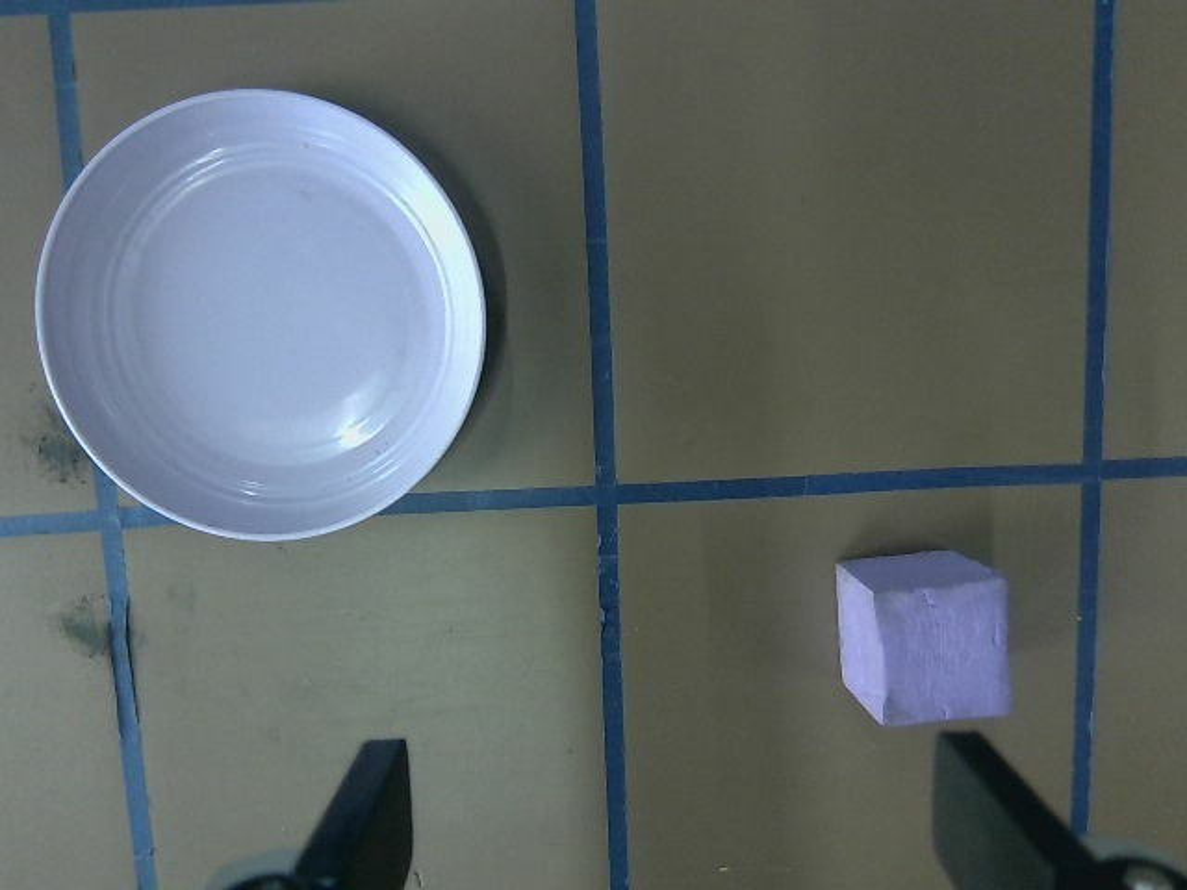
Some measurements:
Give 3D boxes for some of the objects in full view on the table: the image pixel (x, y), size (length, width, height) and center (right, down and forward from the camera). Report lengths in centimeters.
1. white round plate: [260, 314]; [19.2, 19.0, 2.3]; [-15.0, -5.7, 39.3] cm

